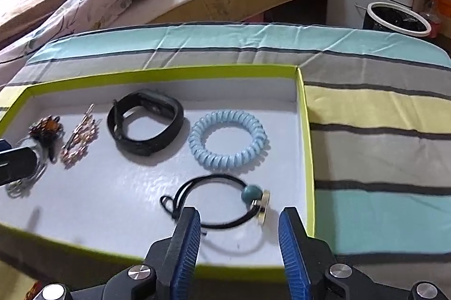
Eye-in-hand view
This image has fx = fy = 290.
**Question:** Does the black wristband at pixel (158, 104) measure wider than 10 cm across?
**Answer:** no

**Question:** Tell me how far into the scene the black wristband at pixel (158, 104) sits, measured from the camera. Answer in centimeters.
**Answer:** Somewhere near 22.5 cm.

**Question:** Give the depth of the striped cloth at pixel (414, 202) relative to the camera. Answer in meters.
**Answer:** It's roughly 0.162 m from the lens.

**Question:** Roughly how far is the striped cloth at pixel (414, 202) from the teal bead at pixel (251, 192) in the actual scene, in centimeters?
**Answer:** 10.8 cm or so.

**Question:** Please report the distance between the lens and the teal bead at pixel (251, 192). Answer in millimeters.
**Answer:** Approximately 167 mm.

